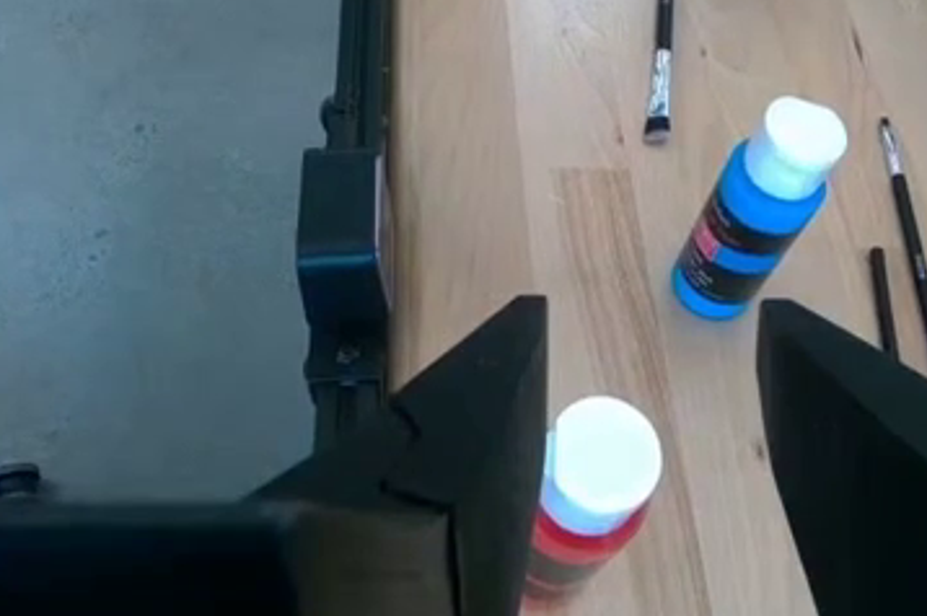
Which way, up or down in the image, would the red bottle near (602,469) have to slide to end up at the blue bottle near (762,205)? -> up
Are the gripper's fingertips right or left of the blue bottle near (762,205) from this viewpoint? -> left
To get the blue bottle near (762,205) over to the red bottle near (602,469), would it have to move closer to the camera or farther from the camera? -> closer
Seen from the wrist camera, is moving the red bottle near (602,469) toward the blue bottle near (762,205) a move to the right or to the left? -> right
